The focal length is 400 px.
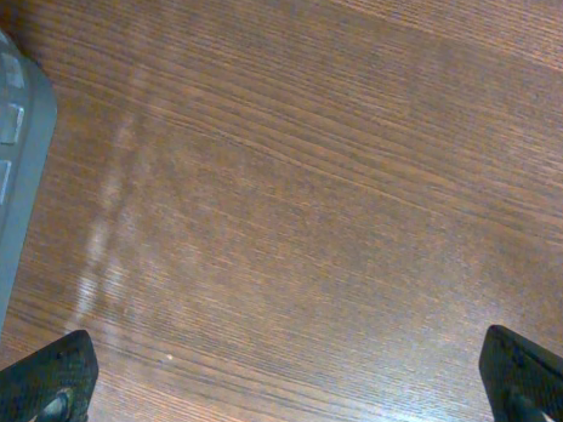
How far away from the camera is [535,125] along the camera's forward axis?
23.7cm

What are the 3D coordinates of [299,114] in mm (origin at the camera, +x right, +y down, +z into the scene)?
(11, -62, 252)

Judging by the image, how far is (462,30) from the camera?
9.37 inches

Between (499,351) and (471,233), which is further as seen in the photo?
(471,233)

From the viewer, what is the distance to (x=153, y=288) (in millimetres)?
269

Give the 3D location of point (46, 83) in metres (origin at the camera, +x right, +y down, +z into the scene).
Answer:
(-0.153, -0.083, 0.258)

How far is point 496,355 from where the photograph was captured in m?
0.088

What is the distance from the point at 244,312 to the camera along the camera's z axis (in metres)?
0.264

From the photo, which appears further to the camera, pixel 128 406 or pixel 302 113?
pixel 128 406

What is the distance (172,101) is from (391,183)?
15.1cm

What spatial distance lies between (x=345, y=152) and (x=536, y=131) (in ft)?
0.388

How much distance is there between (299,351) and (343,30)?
0.209m

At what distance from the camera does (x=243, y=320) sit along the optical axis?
265mm

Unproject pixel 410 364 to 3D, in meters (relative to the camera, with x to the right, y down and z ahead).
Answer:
(0.085, 0.101, 0.256)

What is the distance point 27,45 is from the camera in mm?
266

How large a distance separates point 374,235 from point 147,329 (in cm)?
16.6

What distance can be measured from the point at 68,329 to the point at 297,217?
0.179 metres

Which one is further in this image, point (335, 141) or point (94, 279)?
point (94, 279)

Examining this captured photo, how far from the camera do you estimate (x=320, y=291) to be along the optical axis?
0.847 ft

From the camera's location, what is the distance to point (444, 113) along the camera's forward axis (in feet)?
0.795

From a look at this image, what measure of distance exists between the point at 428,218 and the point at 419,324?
0.069 m

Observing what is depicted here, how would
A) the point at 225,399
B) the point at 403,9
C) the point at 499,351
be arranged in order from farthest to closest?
the point at 225,399 → the point at 403,9 → the point at 499,351

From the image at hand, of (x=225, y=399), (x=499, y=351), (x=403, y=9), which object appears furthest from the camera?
(x=225, y=399)
